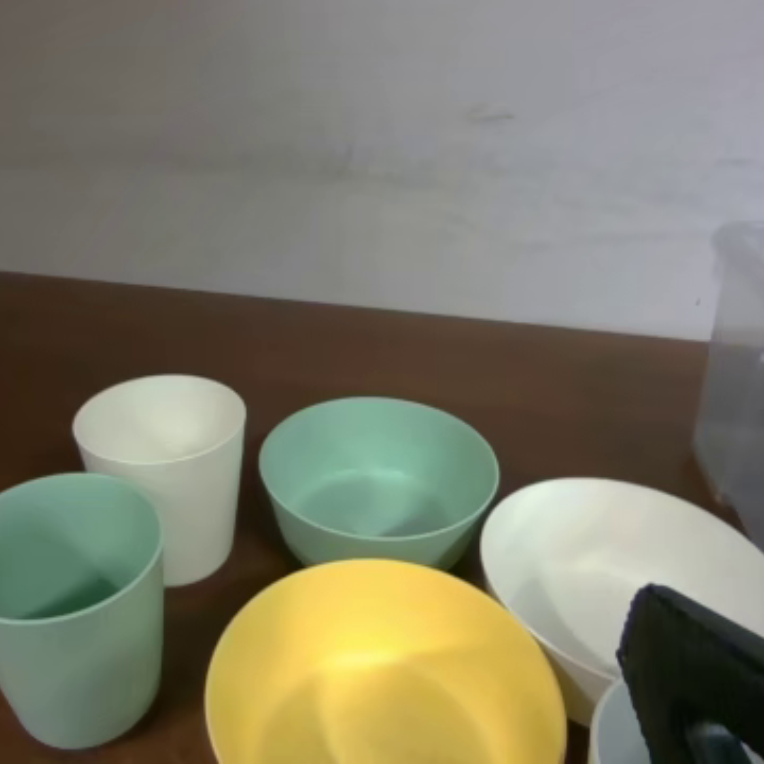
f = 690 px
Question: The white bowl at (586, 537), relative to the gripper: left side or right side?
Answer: right

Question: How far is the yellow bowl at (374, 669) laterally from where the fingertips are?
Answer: 3.0 cm to the right

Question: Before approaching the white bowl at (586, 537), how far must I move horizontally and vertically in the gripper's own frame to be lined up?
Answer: 14.1 cm to the right; 14.7 cm down

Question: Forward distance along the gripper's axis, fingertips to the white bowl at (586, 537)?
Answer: ~20.3 cm

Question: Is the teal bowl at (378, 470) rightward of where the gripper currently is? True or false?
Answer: true

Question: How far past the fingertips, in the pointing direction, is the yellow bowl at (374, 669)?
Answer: ~13.5 cm

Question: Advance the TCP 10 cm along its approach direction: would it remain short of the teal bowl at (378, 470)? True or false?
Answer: true

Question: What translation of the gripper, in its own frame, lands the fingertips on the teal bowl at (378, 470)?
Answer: 4.4 cm to the right; 15.3 cm down; 27.5 cm forward

